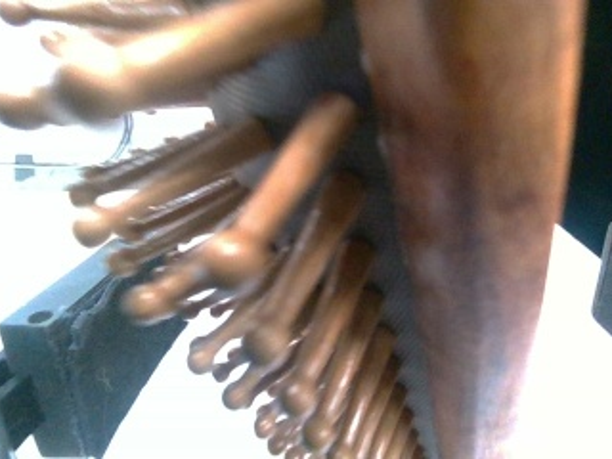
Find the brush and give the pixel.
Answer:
(475, 211)

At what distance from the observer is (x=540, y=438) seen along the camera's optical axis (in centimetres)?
23.4

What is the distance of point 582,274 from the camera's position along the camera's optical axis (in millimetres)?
390

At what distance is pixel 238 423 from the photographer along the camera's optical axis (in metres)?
0.202

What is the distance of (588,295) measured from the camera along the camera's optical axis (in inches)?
14.25

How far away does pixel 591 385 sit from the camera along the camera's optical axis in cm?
27.7

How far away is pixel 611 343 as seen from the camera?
0.317 meters

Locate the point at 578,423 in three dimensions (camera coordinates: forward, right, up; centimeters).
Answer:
(24.8, 17.4, -12.4)

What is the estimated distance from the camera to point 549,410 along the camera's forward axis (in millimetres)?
252

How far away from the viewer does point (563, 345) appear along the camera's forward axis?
0.994 feet

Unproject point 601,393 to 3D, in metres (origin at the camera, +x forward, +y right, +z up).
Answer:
(0.273, 0.209, -0.116)
